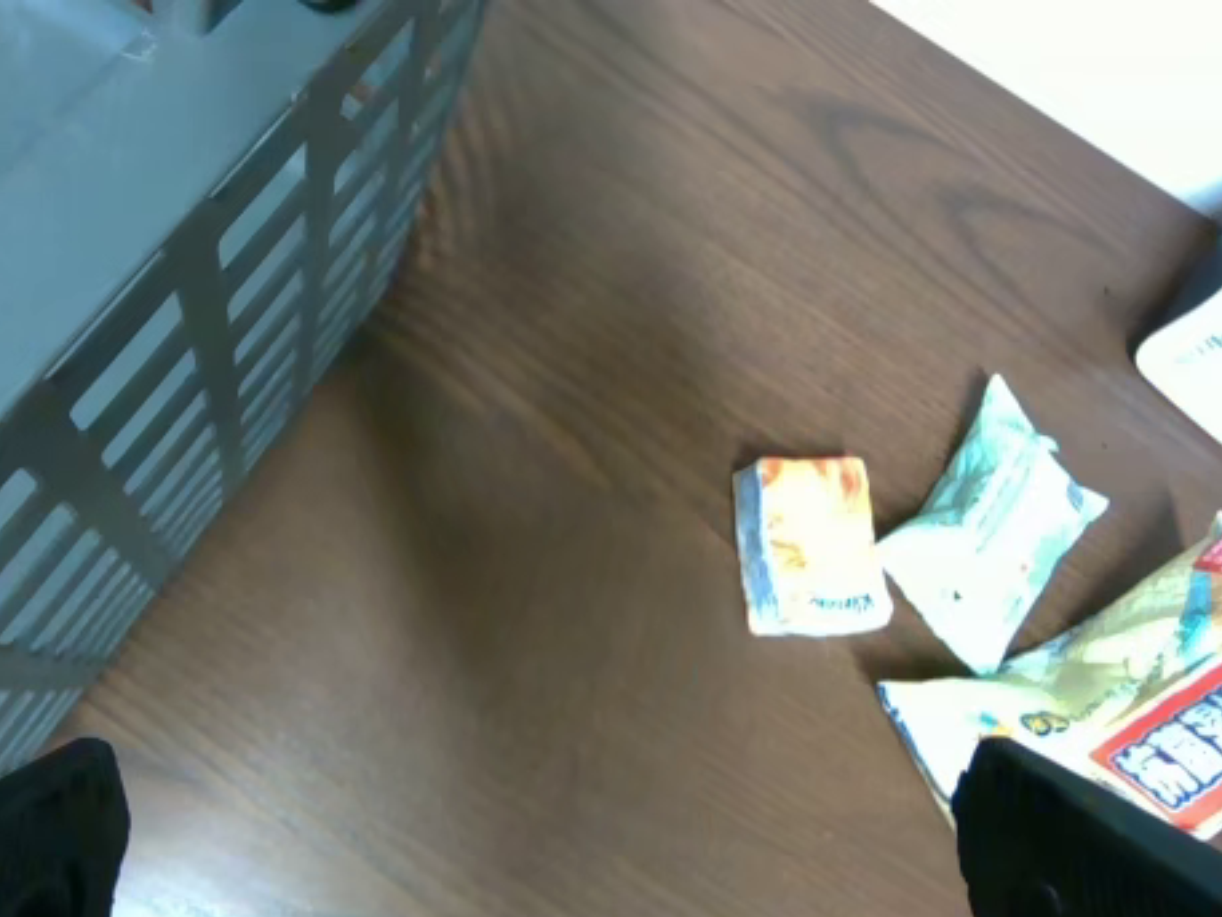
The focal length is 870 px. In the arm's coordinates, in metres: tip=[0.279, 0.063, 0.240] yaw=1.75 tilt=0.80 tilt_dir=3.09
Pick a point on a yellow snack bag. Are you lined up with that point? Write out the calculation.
Yellow snack bag: pixel (1177, 696)
Spot straight below the gripper: (371, 773)
Gap right in the image ≈ 0.304 m
Gap up in the image ≈ 0.030 m
Image right, in the arm's axes = (cos(yaw), sin(yaw)) = (cos(1.75), sin(1.75)) = (-0.178, 0.984)
Image up, in the arm's axes = (-sin(yaw), cos(yaw)) = (-0.984, -0.178)
Move = gap right × image right + gap up × image up = 0.304 × (-0.178, 0.984) + 0.030 × (-0.984, -0.178) = (-0.084, 0.294) m
Goal = tip + move = (0.279, 0.063) + (-0.084, 0.294) = (0.195, 0.357) m
Length of the move = √((-0.084)² + 0.294²) = 0.306 m
Lined up (within 0.02 m)? 0.306 ≥ 0.02, so no
